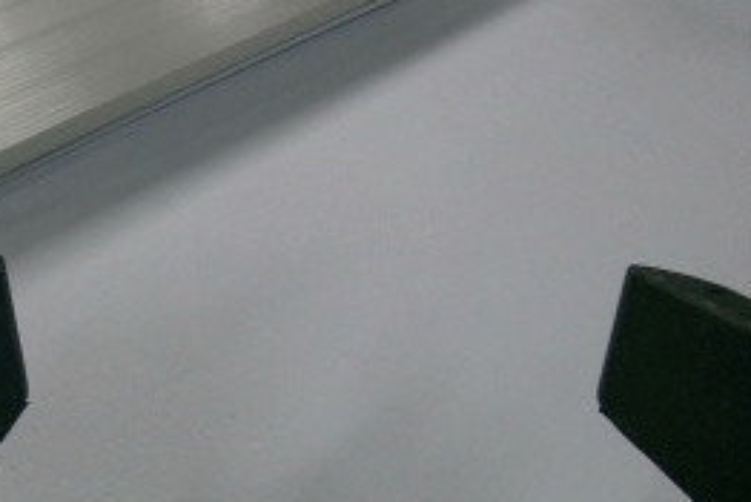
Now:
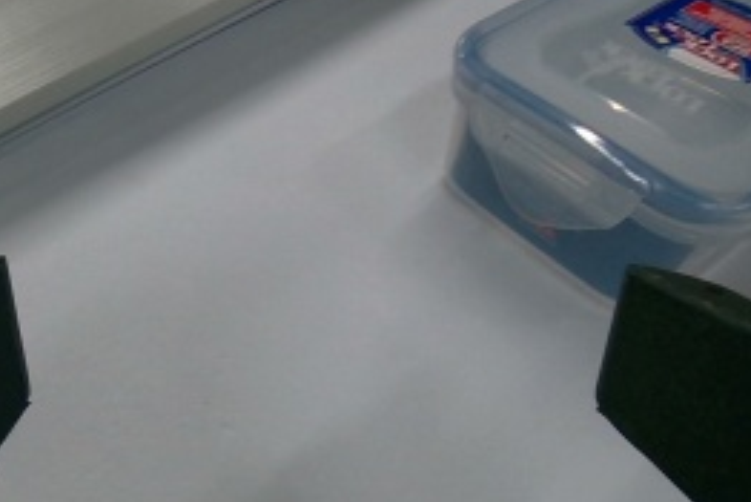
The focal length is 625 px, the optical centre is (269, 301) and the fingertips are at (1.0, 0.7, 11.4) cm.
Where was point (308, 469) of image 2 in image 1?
[324, 478]
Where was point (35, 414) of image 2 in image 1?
[65, 420]
